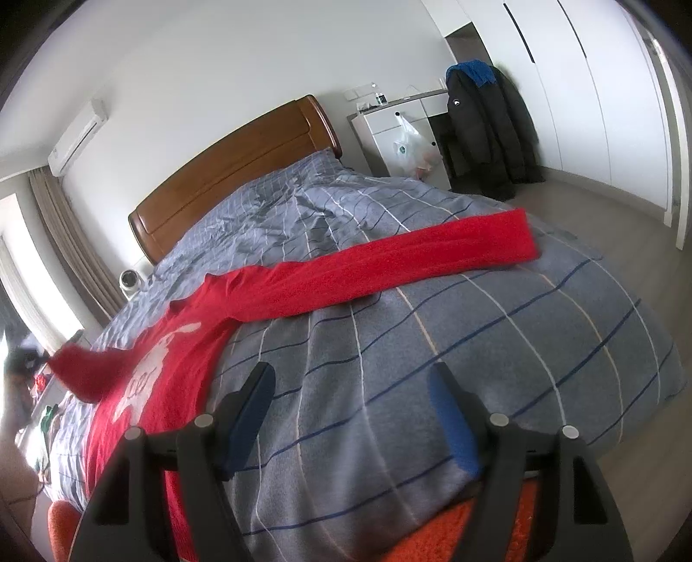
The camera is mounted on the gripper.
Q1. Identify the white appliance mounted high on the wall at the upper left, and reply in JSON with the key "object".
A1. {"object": "air conditioner"}

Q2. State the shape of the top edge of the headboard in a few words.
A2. Gently curved, with rounded corners

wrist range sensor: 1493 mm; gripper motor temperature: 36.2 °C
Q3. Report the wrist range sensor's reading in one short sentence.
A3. The wrist range sensor reads 1493 mm.

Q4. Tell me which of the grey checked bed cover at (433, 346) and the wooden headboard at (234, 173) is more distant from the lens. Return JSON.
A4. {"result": "wooden headboard"}

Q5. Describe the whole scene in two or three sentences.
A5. A red long-sleeved garment with a pale print lies spread out on a bed with a grey checked cover and a wooden headboard. Around the bed are a white drawer unit, a dark coat, white wardrobe doors, a wall-mounted air conditioner and curtains. Two dark gripper fingers reach in from the bottom of the view.

